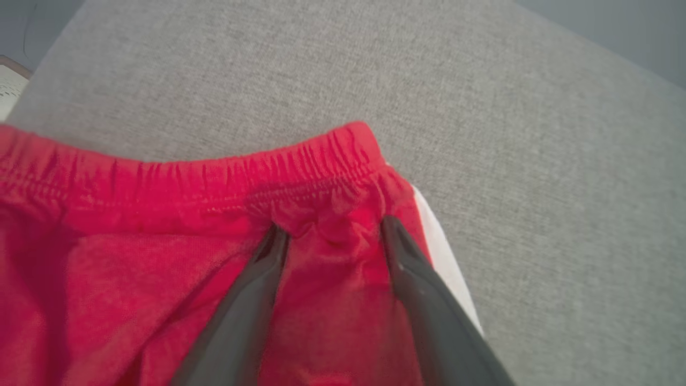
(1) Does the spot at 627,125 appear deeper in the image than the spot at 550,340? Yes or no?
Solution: Yes
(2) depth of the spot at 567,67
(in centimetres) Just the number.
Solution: 12.6
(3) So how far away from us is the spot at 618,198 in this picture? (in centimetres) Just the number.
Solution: 10.7
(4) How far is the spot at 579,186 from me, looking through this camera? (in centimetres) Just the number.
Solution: 10.7
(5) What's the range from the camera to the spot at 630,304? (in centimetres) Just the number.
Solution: 9.6
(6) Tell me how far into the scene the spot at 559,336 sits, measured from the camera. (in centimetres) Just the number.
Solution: 9.2
